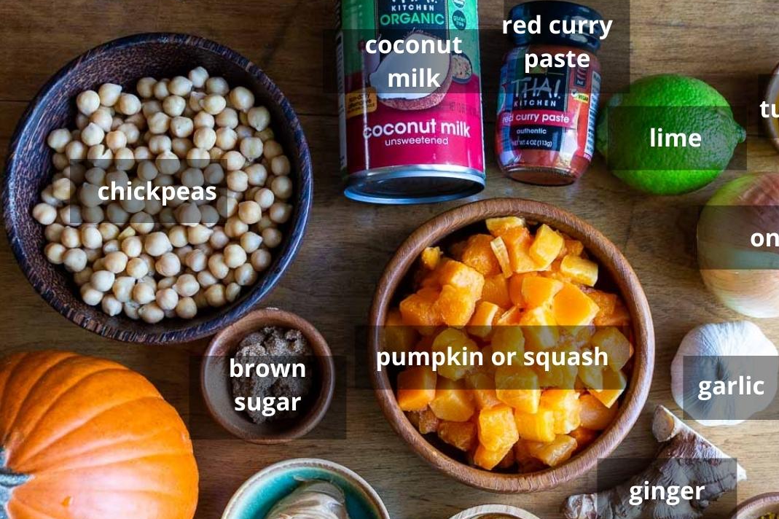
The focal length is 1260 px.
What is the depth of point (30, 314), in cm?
67.4
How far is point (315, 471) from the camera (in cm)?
64.4
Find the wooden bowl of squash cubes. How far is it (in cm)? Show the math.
Pixel: (510, 345)
Endpoints: (449, 211), (570, 478)
Apparent size = √((570 - 449)² + (478 - 211)²) = 293 px
Actual size ≈ 14.5 cm
Depth = focal length × actual size / apparent size = 1260 × 14.5 / 293 = 62.4 cm
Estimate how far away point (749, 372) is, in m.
0.664
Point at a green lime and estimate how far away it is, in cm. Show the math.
Pixel: (668, 134)
Endpoints: (596, 135), (743, 132)
Apparent size = √((743 - 596)² + (135 - 132)²) = 147 px
Actual size ≈ 7.4 cm
Depth = focal length × actual size / apparent size = 1260 × 7.4 / 147 = 63.4 cm
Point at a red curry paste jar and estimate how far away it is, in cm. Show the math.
Pixel: (549, 95)
Endpoints: (538, 184), (560, 1)
Apparent size = √((560 - 538)² + (184 - 1)²) = 184 px
Actual size ≈ 9.3 cm
Depth = focal length × actual size / apparent size = 1260 × 9.3 / 184 = 63.7 cm
